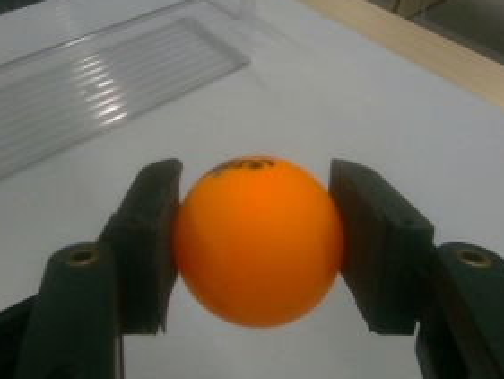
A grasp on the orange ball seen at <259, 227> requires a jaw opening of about 3.4 cm.
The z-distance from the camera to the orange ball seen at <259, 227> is 7.2 cm.
